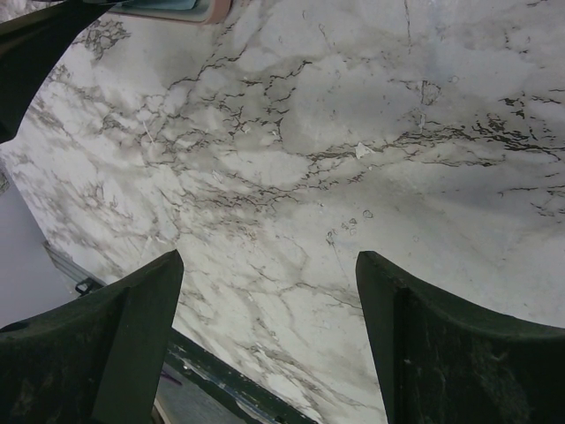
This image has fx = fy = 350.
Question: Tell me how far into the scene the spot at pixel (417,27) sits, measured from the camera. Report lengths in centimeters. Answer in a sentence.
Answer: In this image, the depth of the spot at pixel (417,27) is roughly 13.7 cm.

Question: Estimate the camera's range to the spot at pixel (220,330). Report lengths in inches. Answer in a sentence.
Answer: In this image, the depth of the spot at pixel (220,330) is roughly 15.8 in.

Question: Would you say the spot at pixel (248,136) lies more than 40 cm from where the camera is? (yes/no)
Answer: no

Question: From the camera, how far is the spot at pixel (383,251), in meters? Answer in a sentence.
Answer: The distance between the lens and the spot at pixel (383,251) is 0.201 m.

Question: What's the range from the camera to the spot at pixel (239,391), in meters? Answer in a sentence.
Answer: From the viewpoint of this photo, the spot at pixel (239,391) is 0.467 m away.

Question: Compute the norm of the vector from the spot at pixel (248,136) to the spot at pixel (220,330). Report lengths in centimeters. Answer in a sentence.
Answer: Measured in 3D, the distance from the spot at pixel (248,136) to the spot at pixel (220,330) is 26.3 cm.

